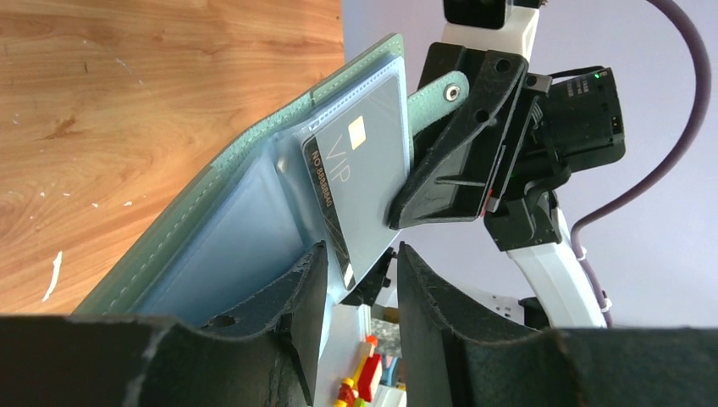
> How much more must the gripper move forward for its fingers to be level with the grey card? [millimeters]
29 millimeters
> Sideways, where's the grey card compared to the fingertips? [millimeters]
Left: 3 millimeters
